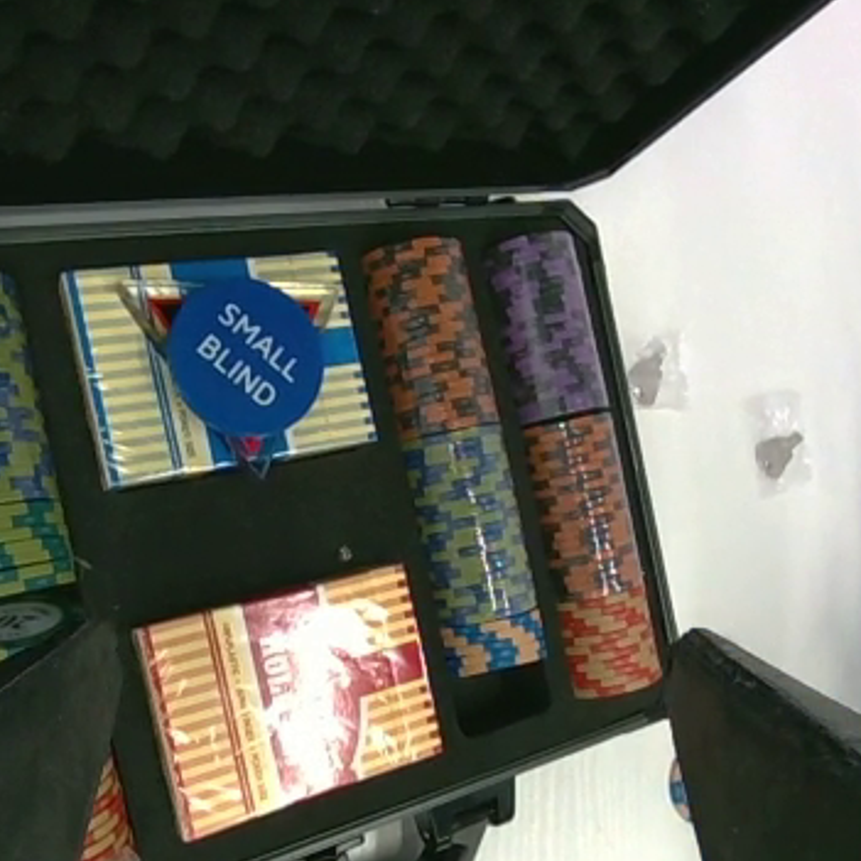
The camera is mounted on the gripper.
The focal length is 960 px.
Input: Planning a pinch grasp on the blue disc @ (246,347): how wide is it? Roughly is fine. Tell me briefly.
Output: About 48mm across.
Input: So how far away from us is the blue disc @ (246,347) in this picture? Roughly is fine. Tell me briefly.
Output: Depth: 288mm.
